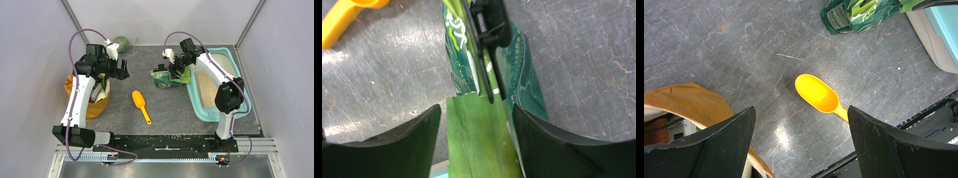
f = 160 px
### Report fingertip-to-pouch at 477,141 range. I need it in cm.
3.3 centimeters.

